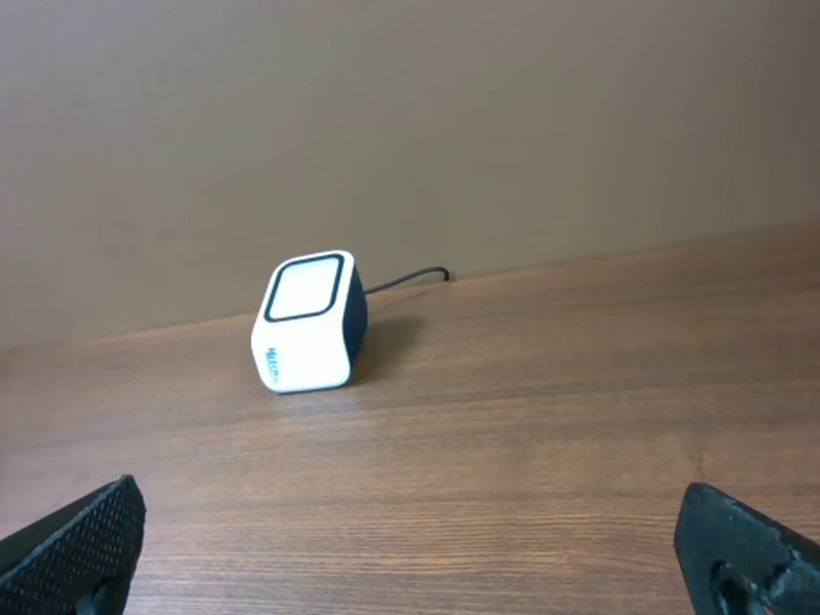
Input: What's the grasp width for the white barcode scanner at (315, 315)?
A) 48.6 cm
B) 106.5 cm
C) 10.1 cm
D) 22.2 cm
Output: C)
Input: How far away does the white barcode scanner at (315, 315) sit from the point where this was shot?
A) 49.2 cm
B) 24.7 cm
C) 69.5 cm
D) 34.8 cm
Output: A)
